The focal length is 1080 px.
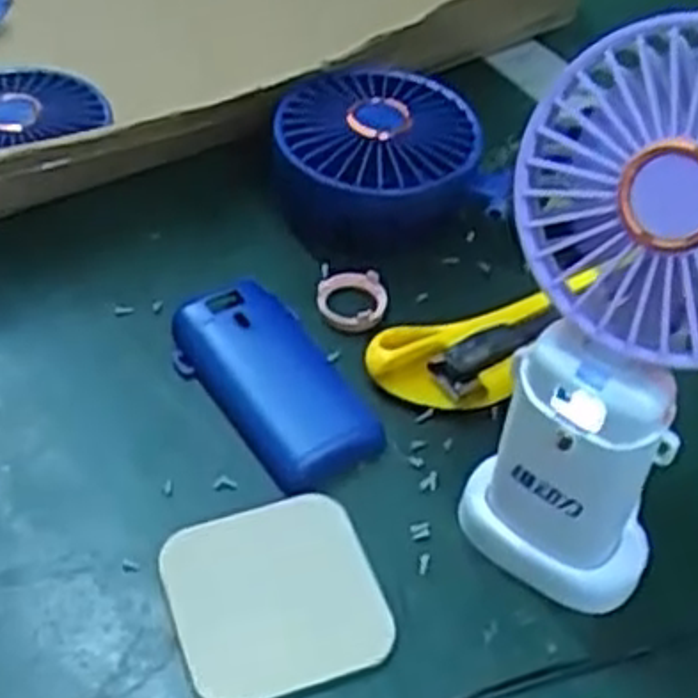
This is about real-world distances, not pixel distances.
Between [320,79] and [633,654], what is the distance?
0.27m

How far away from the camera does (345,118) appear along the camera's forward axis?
0.46m

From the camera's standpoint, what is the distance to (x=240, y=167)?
0.48 meters

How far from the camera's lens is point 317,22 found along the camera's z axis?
2.819 feet

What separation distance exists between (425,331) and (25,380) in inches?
5.99

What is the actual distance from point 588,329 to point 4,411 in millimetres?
220

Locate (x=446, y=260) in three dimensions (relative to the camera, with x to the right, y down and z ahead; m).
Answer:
(0.042, -0.039, 0.467)

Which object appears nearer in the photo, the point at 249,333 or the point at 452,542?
the point at 452,542

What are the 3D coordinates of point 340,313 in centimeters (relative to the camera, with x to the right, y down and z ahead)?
(-0.4, -1.5, 44.0)

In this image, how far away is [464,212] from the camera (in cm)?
46.2

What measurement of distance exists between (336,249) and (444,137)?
7.1cm

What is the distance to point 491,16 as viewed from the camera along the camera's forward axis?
1.761 ft

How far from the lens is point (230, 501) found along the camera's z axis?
0.37 metres

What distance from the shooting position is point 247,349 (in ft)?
1.34

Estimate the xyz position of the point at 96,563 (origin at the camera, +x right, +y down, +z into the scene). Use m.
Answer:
(-0.083, 0.070, 0.357)

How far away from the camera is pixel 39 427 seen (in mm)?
393

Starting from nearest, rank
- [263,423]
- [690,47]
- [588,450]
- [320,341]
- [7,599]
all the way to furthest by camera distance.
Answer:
[690,47] < [588,450] < [7,599] < [263,423] < [320,341]

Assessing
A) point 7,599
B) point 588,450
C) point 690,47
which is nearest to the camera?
point 690,47

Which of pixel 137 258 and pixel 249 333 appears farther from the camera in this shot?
pixel 137 258

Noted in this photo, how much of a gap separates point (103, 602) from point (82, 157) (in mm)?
187

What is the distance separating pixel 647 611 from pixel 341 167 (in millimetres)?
208

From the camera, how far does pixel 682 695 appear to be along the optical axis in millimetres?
340

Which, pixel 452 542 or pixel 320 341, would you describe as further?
pixel 320 341
